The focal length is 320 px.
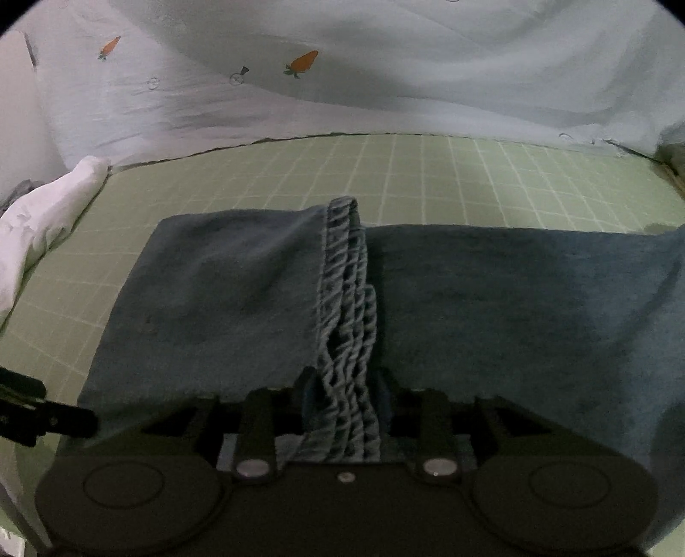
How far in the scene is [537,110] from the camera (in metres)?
0.381

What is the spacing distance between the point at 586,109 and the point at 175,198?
63.9 cm

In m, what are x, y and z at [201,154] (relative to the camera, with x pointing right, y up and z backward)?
(-0.232, 0.222, -0.427)

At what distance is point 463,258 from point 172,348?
192mm

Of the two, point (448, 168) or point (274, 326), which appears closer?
point (274, 326)

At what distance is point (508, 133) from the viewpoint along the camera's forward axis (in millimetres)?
386

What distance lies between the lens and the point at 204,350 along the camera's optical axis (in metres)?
0.150

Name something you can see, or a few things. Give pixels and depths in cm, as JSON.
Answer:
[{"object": "jeans", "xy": [213, 291], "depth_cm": 17.0}]

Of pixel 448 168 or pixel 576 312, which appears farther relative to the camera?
pixel 448 168

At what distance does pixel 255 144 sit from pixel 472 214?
332 millimetres

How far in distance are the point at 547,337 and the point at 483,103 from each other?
40.6 cm

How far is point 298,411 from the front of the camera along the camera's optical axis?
3.25 inches

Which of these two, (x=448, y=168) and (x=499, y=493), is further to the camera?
(x=448, y=168)

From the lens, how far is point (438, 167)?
0.318 meters

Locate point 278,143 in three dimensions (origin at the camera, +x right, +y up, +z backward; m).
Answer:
(-0.099, 0.214, -0.406)

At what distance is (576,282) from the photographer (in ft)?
0.631

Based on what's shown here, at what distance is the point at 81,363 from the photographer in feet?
0.598

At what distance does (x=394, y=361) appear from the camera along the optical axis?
0.143m
